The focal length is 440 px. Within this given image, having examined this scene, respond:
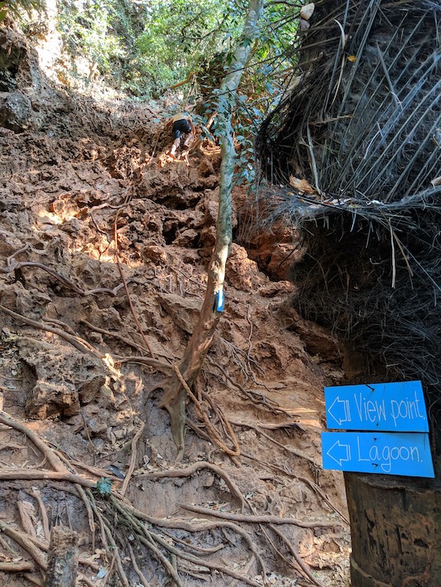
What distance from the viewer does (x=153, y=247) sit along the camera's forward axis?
710 cm

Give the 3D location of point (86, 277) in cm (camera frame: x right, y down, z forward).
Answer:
(-187, -22, 605)

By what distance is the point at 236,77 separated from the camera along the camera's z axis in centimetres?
571

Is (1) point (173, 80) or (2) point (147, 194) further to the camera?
(1) point (173, 80)

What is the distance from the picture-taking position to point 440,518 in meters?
1.48

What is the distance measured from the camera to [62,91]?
29.1 ft

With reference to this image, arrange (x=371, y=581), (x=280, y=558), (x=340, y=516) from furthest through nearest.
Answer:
(x=340, y=516)
(x=280, y=558)
(x=371, y=581)

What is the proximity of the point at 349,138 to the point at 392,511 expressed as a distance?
4.75 ft

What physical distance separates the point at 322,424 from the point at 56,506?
3.50m

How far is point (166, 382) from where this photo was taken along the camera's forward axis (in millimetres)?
5312

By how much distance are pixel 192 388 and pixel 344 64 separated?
13.6 feet

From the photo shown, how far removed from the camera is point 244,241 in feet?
25.3

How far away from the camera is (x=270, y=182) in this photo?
2027 millimetres

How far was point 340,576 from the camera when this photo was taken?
3824 millimetres

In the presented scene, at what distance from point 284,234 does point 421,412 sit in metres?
6.25

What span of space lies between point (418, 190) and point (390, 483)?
1099mm

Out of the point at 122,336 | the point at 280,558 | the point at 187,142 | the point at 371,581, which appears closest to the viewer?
the point at 371,581

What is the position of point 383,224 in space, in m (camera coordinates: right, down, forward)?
(0.58, -0.25, 1.56)

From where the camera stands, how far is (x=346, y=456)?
1.70 meters

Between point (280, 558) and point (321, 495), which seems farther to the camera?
point (321, 495)

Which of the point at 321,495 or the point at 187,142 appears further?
the point at 187,142

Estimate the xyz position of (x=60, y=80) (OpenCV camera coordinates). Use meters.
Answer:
(-3.27, -4.36, 8.91)

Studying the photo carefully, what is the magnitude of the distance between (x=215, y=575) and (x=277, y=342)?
147 inches
